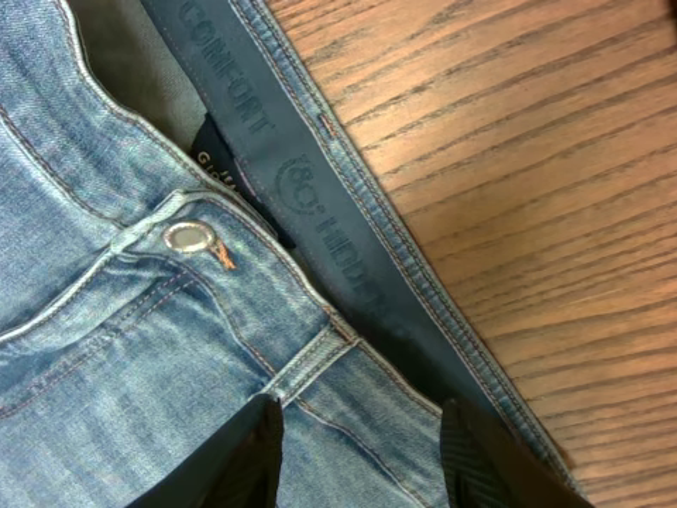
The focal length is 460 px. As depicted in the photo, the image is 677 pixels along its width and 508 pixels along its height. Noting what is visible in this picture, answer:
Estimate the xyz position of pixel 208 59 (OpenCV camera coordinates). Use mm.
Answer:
(-49, -73, 173)

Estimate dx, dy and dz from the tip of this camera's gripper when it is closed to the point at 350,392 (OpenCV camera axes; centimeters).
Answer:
(0.0, 1.8, 7.9)

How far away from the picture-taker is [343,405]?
176mm

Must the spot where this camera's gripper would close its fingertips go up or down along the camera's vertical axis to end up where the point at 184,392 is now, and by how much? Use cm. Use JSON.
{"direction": "down", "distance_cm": 2.2}

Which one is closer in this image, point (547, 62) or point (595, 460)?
point (547, 62)

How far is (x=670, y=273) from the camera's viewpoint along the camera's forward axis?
15.8cm

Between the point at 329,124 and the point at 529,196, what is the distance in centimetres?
7.8

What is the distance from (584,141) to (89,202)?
179mm

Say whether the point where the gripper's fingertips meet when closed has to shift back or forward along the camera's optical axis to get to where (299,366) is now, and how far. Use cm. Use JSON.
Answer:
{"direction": "forward", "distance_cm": 7.9}

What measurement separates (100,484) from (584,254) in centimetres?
22.5

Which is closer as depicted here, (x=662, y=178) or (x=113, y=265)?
(x=662, y=178)

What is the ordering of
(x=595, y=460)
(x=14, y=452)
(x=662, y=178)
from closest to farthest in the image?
(x=662, y=178), (x=595, y=460), (x=14, y=452)

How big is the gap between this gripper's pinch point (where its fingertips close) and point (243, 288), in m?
0.09

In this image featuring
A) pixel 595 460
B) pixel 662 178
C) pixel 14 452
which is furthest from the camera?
pixel 14 452

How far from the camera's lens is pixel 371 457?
0.18 metres

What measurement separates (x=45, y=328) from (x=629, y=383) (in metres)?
0.23

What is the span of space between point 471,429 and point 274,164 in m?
0.13

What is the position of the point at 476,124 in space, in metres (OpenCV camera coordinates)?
(0.049, -0.046, 0.161)

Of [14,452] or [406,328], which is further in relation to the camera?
[14,452]

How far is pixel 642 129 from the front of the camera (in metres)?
0.15

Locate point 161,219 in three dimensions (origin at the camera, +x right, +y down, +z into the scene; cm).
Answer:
(-6.2, -1.2, 16.4)

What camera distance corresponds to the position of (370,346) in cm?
17.6

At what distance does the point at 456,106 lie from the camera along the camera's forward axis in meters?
0.16

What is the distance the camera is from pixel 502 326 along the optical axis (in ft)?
0.56

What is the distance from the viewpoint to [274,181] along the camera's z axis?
177mm

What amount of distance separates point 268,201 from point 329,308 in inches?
1.87

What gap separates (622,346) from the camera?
0.541ft
